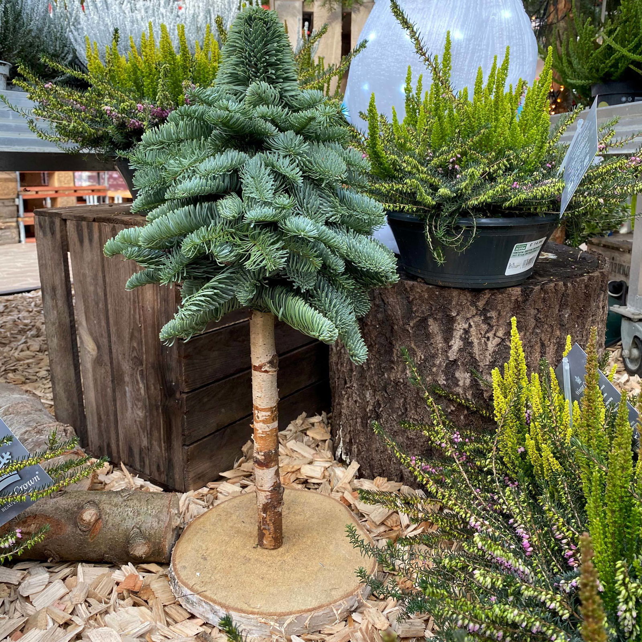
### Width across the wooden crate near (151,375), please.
Just about 45 centimetres.

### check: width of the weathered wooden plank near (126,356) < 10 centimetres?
yes

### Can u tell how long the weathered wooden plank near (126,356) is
It's about 39 centimetres long.

